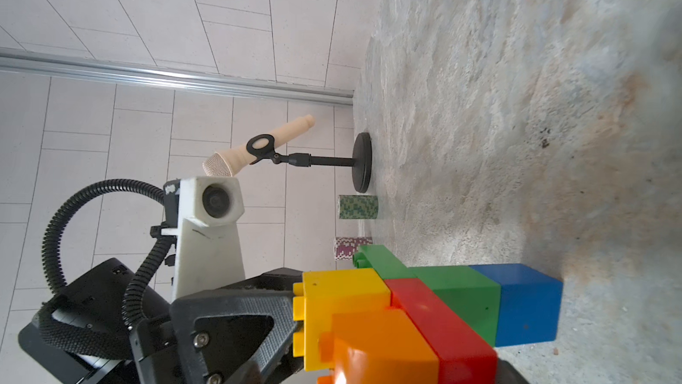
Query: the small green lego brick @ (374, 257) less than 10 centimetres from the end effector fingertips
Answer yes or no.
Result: yes
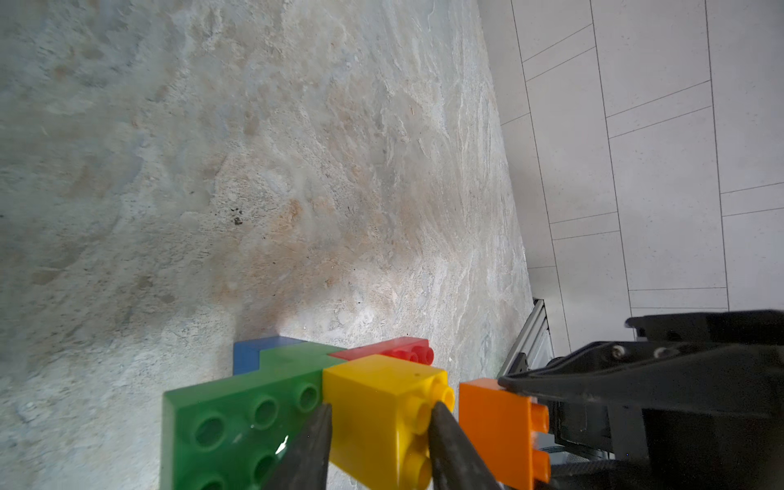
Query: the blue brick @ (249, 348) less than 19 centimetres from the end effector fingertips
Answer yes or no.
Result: yes
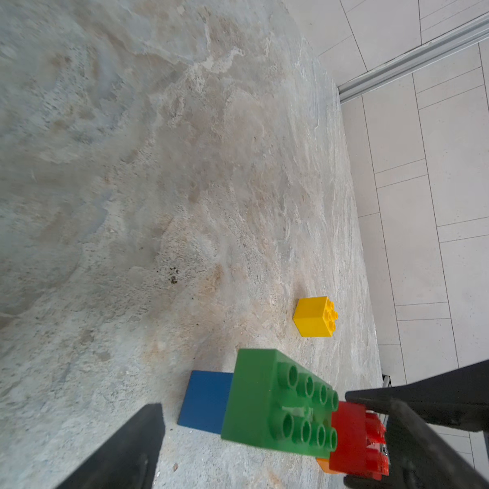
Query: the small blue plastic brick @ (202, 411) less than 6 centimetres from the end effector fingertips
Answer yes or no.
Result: no
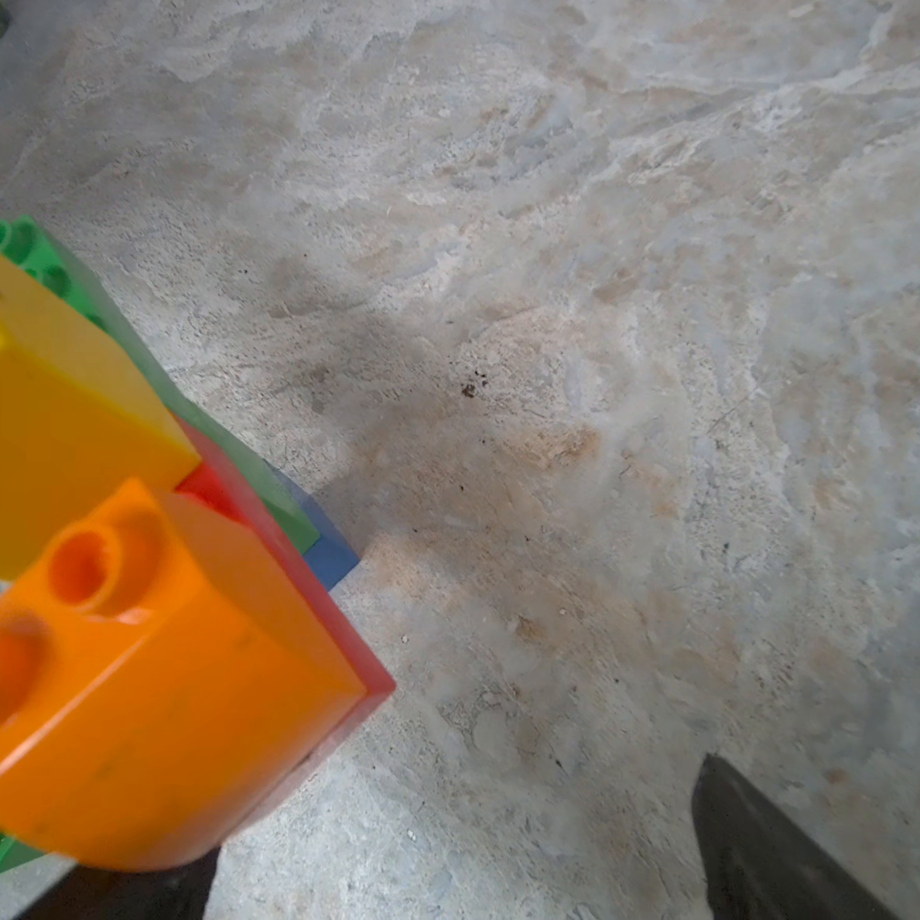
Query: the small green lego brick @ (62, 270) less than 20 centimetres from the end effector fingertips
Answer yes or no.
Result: yes
